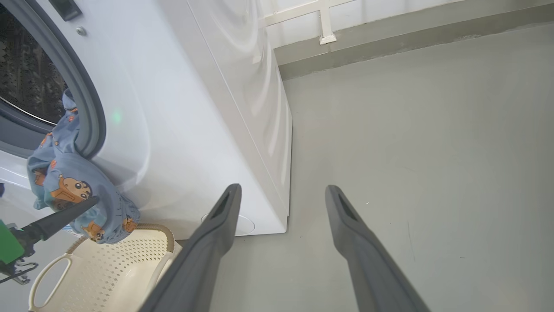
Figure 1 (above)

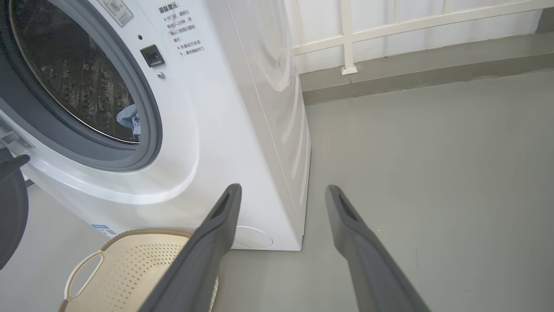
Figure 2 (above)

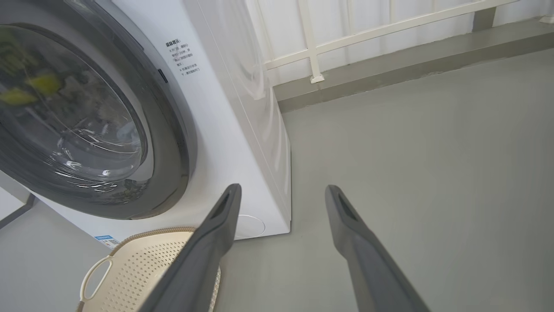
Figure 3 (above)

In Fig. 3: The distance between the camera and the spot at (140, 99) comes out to 29 centimeters.
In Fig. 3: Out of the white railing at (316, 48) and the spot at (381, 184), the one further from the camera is the white railing at (316, 48).
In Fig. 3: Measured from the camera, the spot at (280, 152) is 62 centimeters away.
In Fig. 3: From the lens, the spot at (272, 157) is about 52 centimeters away.
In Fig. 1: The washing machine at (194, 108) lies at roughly 23 centimeters from the camera.
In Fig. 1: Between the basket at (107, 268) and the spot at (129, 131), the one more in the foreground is the spot at (129, 131).
